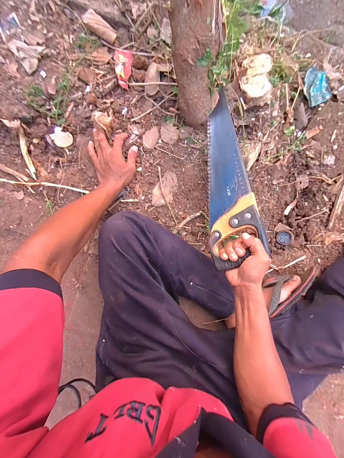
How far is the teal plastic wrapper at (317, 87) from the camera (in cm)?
42.5
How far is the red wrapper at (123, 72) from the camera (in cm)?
41.3
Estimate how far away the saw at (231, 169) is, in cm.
36.9
